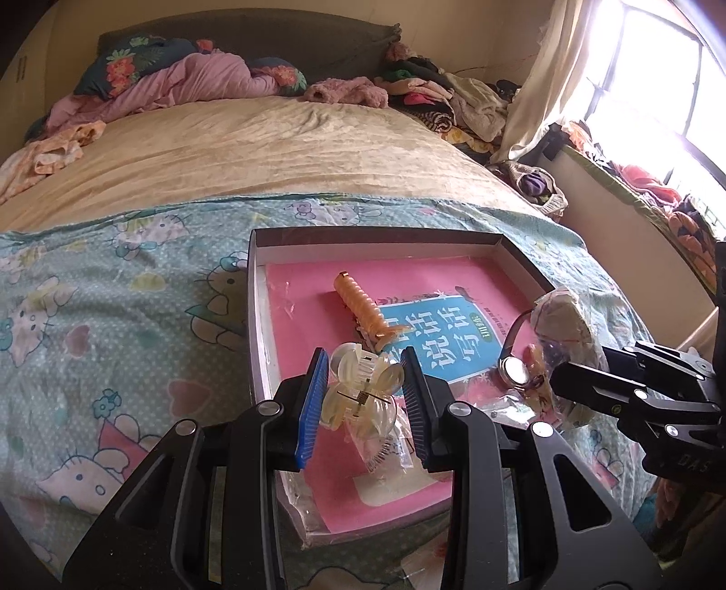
**Next, the distance between the surface at (x=389, y=444) and the surface at (x=375, y=506). [centimeters]**
The actual distance between the surface at (x=389, y=444) and the surface at (x=375, y=506) is close to 4 centimeters.

**Next, the distance between the surface at (x=132, y=284) and the surface at (x=419, y=296). [centimeters]**
The actual distance between the surface at (x=132, y=284) and the surface at (x=419, y=296) is close to 26 centimeters.

**Next, the distance between the surface at (x=285, y=306) and the surface at (x=479, y=120). [centimeters]**
The actual distance between the surface at (x=285, y=306) and the surface at (x=479, y=120) is close to 172 centimeters.

**Of the surface at (x=389, y=444) and the surface at (x=294, y=420), which is a longer way from the camera?**
Between the surface at (x=389, y=444) and the surface at (x=294, y=420), the one lying at greater depth is the surface at (x=389, y=444).

